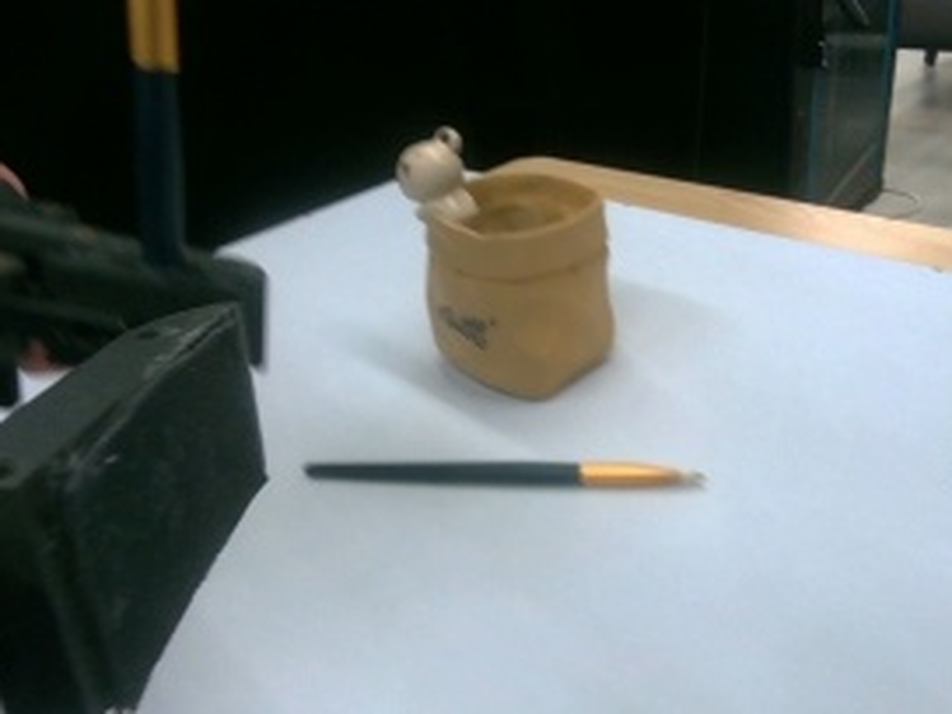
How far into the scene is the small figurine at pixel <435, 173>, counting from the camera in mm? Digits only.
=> 301
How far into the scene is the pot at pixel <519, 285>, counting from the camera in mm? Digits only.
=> 295
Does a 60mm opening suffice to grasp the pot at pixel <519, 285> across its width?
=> No.
